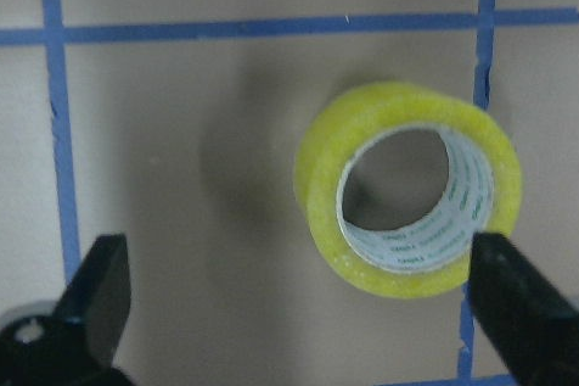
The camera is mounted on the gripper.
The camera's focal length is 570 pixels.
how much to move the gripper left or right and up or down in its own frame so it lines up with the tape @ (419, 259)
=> right: 0.074m; down: 0.073m
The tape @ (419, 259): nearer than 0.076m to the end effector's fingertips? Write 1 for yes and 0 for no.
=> 0
